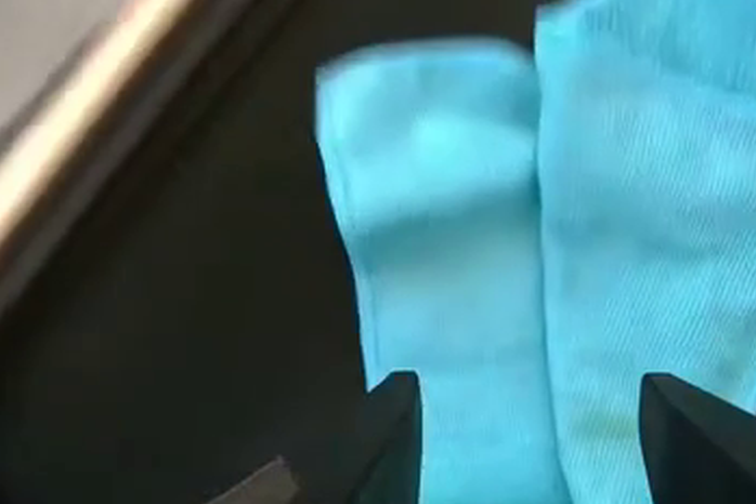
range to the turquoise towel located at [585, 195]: 24.3 centimeters
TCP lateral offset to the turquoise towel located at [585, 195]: Right: 3.0 centimeters
